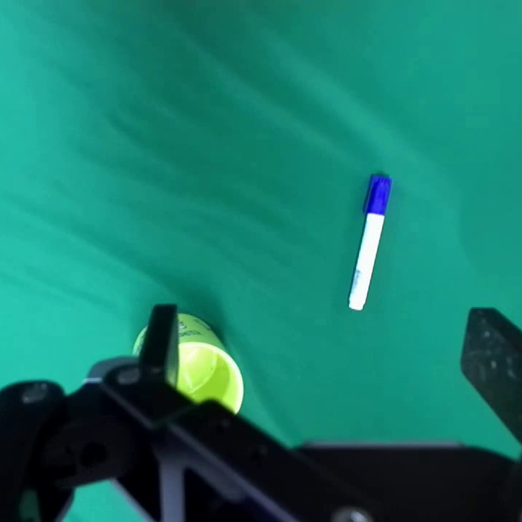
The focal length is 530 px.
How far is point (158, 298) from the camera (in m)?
0.495
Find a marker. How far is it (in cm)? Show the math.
Position in the image: (370, 243)
Endpoints: (356, 310), (381, 175)
Size in pixels = sqrt((381 - 356)^2 + (310 - 175)^2) = 137 px
True size ≈ 13.5 cm
Depth = focal length * true size / size in pixels = 530 * 13.5 / 137 = 52.2 cm
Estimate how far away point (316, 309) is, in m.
0.531
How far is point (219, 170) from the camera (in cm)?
48.8
